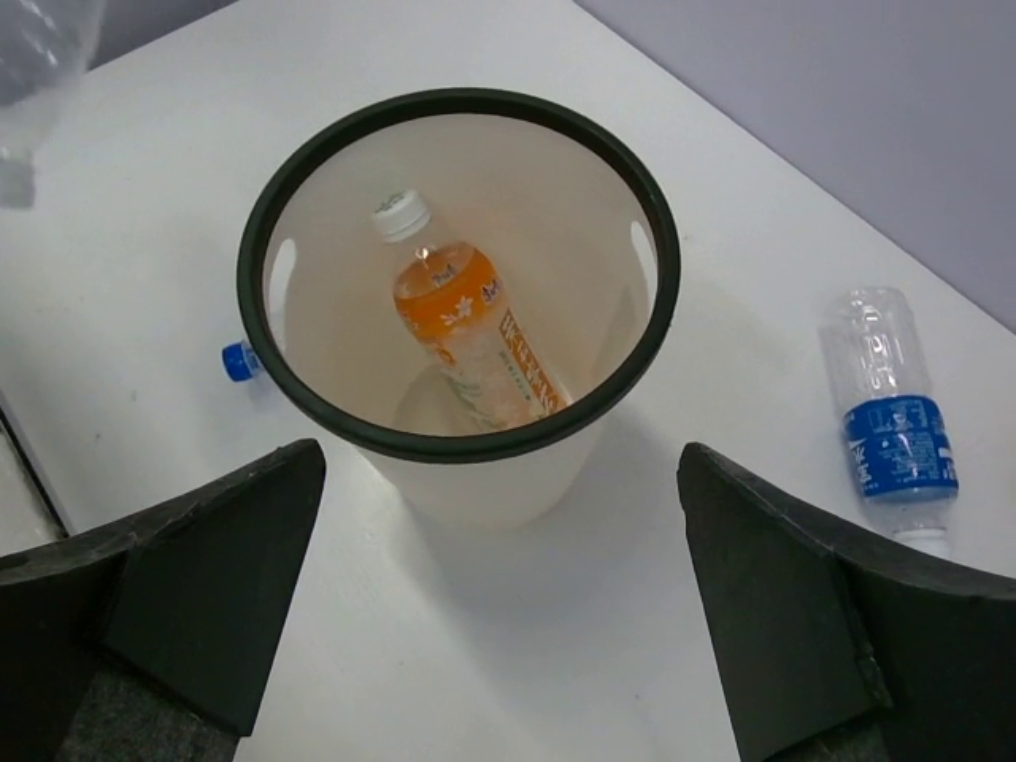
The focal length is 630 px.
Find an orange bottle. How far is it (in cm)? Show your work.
Position in the image: (453, 305)
Edges: (415, 336), (504, 287)
Apparent size = √((504 - 415)² + (336 - 287)²) = 102 px
Real size ≈ 6.0 cm
Depth = focal length × real size / apparent size = 630 × 6.0 / 102 = 37.1 cm
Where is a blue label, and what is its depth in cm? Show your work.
Position in the image: (897, 440)
Edges: (889, 397), (908, 488)
Apparent size = √((908 - 889)² + (488 - 397)²) = 93 px
Real size ≈ 6.6 cm
Depth = focal length × real size / apparent size = 630 × 6.6 / 93 = 44.7 cm
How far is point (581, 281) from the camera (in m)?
0.379
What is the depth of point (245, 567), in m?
0.110
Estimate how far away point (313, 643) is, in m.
0.432
